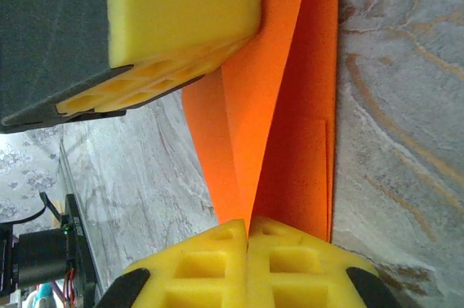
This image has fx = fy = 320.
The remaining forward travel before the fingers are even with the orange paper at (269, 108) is 0.5 in.
